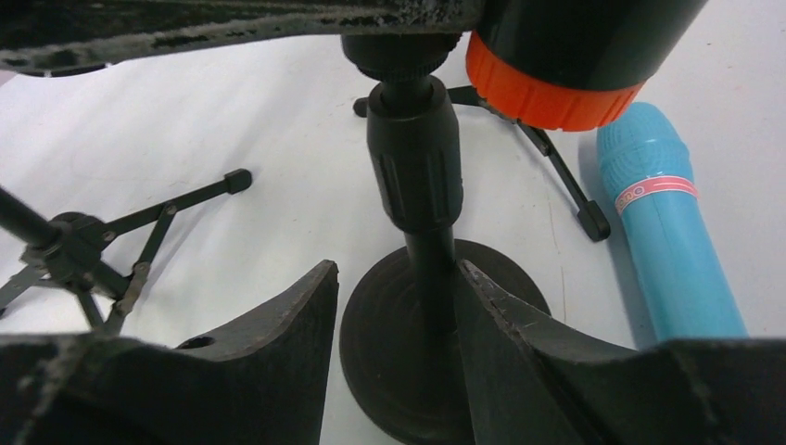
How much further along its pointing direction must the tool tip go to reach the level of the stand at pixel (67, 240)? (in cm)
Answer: 3.9 cm.
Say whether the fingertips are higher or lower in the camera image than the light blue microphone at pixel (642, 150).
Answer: In the camera image, the fingertips appear lower than the light blue microphone at pixel (642, 150).
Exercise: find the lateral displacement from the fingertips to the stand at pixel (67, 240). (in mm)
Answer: Roughly 168 mm left.
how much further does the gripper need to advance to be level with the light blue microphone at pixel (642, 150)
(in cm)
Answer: I'd say 8.5 cm.
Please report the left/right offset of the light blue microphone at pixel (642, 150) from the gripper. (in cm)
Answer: 13.3 cm right, roughly.
